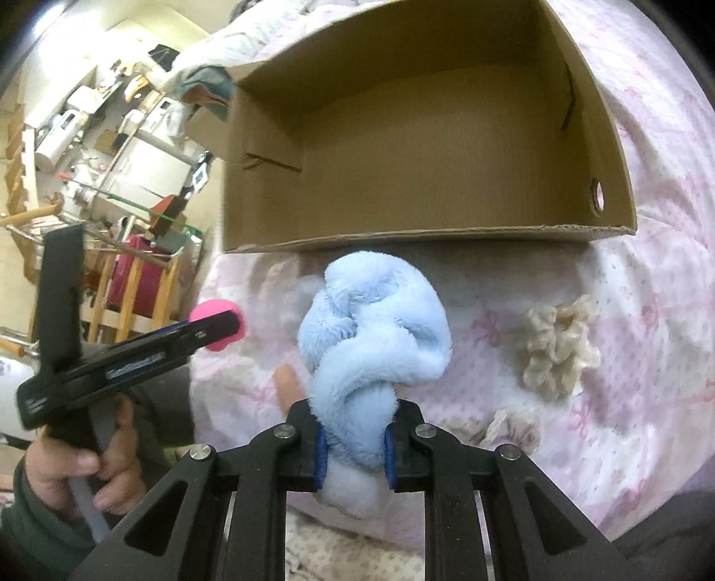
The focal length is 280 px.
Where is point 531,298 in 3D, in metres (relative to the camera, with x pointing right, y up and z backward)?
(0.113, 0.007, -0.152)

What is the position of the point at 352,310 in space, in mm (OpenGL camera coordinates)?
(-1, 0, -95)

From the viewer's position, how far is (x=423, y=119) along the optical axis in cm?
20.0

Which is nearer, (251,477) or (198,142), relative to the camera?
(251,477)

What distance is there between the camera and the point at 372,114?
0.737ft

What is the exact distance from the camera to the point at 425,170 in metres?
0.208

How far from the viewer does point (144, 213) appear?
5.726 feet

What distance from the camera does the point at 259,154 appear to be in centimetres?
22.7

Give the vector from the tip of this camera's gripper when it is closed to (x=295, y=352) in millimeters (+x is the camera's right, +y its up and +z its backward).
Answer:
(-56, -3, -117)

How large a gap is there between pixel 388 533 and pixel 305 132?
15.71 inches

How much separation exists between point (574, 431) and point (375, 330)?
0.153 meters

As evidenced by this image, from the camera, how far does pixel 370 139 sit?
23.1cm

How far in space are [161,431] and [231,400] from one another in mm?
112

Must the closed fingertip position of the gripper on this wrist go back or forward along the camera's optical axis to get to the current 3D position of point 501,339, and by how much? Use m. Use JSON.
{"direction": "forward", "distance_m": 0.033}

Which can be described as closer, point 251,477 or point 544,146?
point 251,477

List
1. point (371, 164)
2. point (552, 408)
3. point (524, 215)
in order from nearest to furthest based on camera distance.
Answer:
point (552, 408) → point (524, 215) → point (371, 164)

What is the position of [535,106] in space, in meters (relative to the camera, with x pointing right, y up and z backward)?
(0.151, 0.171, -0.145)

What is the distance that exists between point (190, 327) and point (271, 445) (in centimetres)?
11.5

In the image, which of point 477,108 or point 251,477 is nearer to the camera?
point 251,477

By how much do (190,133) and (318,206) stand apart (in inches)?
34.42

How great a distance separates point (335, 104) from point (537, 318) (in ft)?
0.943

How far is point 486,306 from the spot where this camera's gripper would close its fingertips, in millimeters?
103

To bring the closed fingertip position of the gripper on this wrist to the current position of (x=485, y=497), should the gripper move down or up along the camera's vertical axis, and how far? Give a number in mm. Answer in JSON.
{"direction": "down", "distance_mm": 21}

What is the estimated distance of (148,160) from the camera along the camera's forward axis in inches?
67.37

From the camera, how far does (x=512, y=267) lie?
0.163 meters

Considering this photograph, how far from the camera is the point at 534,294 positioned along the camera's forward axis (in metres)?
0.151

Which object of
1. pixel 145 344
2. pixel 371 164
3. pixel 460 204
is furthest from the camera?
pixel 371 164
